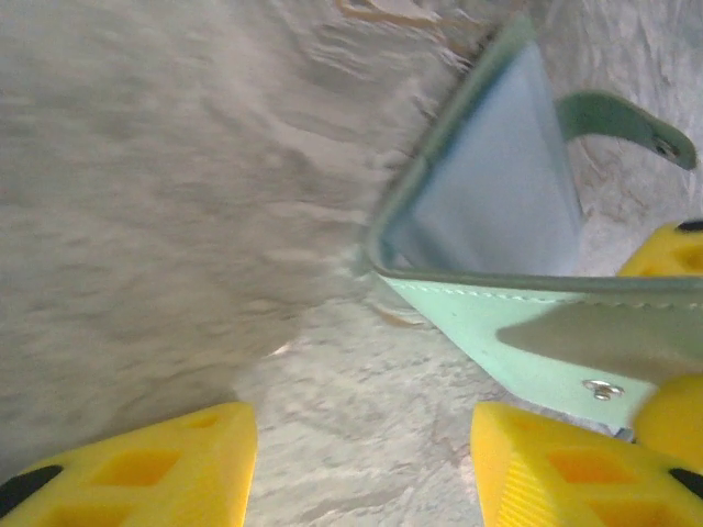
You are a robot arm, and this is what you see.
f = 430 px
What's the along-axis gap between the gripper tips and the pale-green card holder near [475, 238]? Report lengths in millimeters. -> 65
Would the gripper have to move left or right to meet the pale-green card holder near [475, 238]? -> right
